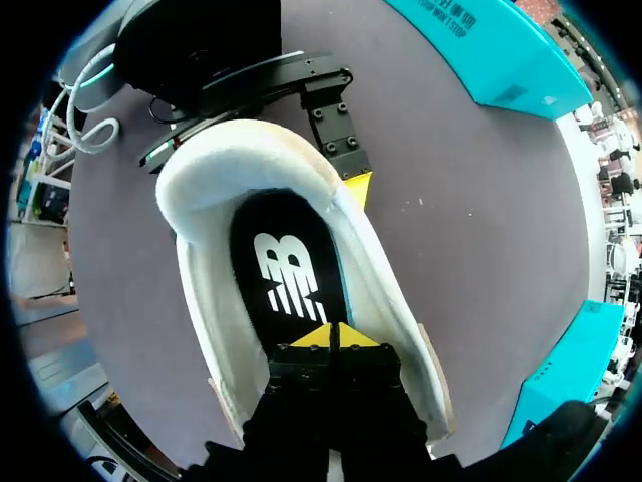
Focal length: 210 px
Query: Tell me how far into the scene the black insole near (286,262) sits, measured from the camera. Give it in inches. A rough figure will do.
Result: ~4 inches
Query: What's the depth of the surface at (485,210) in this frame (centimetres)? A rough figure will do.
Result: ~17 centimetres
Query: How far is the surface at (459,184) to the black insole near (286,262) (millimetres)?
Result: ~166 millimetres
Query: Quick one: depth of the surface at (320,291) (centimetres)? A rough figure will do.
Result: ~11 centimetres
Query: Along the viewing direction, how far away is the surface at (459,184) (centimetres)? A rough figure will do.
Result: ~17 centimetres
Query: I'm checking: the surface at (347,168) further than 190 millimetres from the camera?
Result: no
